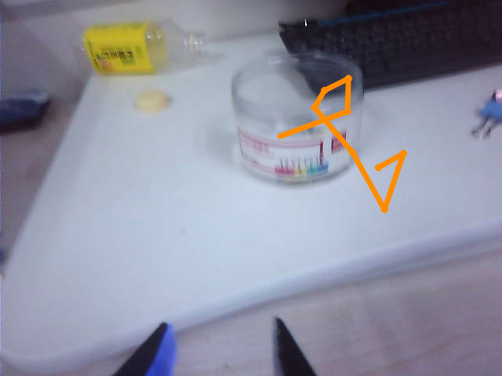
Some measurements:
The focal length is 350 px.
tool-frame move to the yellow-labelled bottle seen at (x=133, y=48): left 15 cm, then up 2 cm, then forward 41 cm
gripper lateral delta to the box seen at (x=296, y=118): right 3 cm
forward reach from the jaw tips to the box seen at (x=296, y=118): 17 cm
